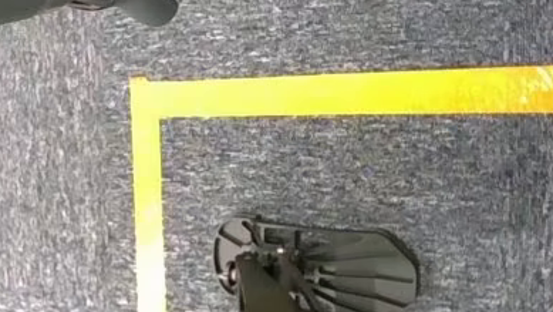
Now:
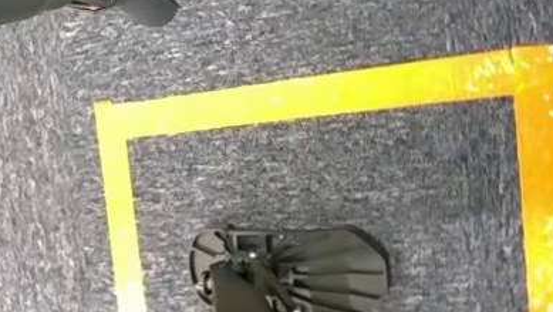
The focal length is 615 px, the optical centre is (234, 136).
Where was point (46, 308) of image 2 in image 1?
[64, 278]
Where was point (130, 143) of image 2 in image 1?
[163, 122]
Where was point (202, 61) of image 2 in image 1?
[245, 46]
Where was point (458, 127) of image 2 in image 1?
[507, 140]
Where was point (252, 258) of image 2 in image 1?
[279, 253]
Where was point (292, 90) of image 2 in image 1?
[335, 85]
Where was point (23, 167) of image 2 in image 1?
[53, 136]
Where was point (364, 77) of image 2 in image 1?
[412, 79]
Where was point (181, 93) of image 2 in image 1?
[220, 76]
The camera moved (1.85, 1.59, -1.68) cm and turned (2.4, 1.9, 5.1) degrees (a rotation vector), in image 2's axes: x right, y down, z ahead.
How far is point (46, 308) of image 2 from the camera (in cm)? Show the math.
Match in image 1: (64, 278)
Lens distortion: small
Corrected for the turn = (64, 278) rotated by (-2.4, -1.9, -5.1) degrees = (55, 323)
Disparity in y = 323 − 308 = 15 px
Pixels from centre = 323 − 136 = 187 px
Depth = (focal length × move down − pixels from centre × move ahead) / disparity = (615 × 1.59 − 187 × (-1.68)) / 15 = (977.85 − (-314.16)) / 15 = 1292.01 / 15 = 86.1 cm
